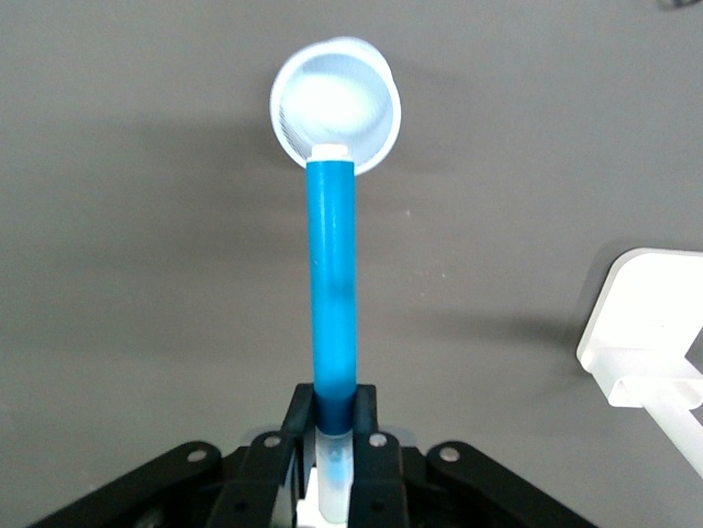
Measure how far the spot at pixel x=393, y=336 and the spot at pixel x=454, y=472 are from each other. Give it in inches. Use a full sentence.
The direct distance between the spot at pixel x=393, y=336 and the spot at pixel x=454, y=472 works out to 16.5in.
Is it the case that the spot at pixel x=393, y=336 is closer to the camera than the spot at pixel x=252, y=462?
no
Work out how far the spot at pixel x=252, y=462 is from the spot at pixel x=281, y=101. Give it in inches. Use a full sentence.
The distance from the spot at pixel x=252, y=462 to the spot at pixel x=281, y=101 is 10.1in.
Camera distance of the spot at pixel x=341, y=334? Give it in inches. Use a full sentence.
The estimated depth of the spot at pixel x=341, y=334 from the camera is 5.5in.
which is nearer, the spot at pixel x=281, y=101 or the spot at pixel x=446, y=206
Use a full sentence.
Looking at the spot at pixel x=281, y=101 and the spot at pixel x=446, y=206, the camera sits closer to the spot at pixel x=281, y=101.
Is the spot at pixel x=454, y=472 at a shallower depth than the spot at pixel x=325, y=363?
yes
